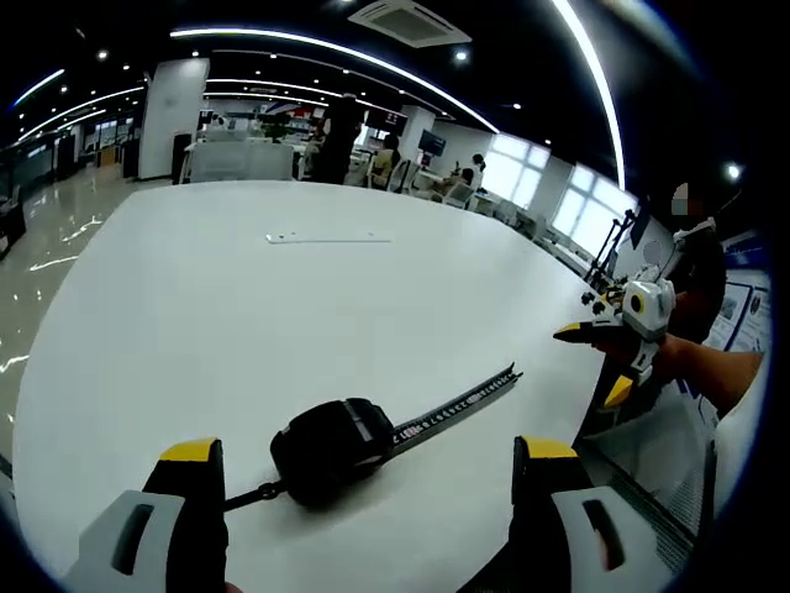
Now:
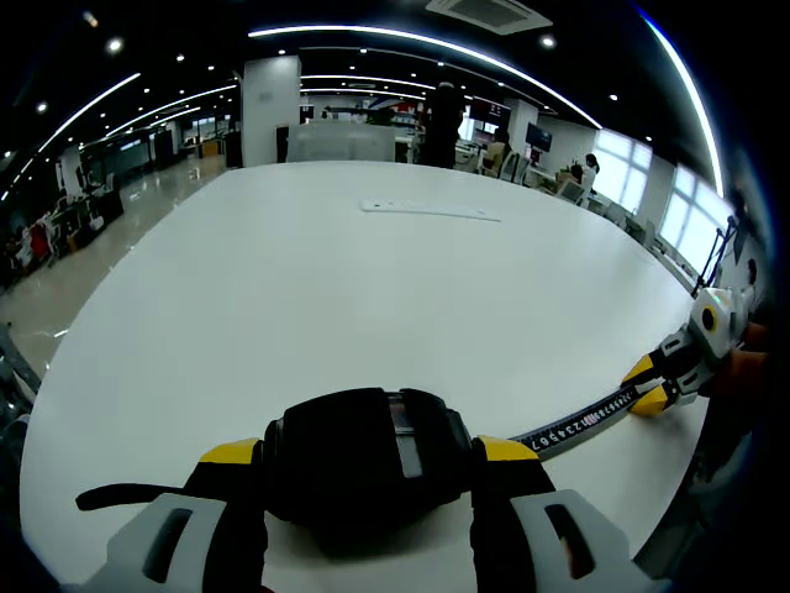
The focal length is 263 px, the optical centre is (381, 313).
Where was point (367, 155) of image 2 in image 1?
[264, 170]
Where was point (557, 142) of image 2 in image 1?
[450, 146]
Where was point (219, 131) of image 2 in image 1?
[118, 137]
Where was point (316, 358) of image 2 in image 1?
[266, 385]
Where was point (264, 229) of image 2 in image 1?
[187, 267]
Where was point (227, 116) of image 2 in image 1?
[129, 121]
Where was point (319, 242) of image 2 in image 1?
[238, 280]
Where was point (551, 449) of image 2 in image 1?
[444, 422]
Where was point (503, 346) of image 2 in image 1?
[398, 355]
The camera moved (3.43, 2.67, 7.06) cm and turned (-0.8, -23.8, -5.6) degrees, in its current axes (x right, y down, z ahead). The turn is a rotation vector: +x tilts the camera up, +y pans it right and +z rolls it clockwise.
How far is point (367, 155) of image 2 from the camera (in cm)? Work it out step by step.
Same point in image 1: (264, 170)
Lens distortion: too large to triangulate
Depth by eye ≈ 94.7 cm
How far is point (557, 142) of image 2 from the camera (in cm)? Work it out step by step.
Same point in image 1: (450, 146)
Lens distortion: too large to triangulate
Depth by eye ≈ 413.1 cm
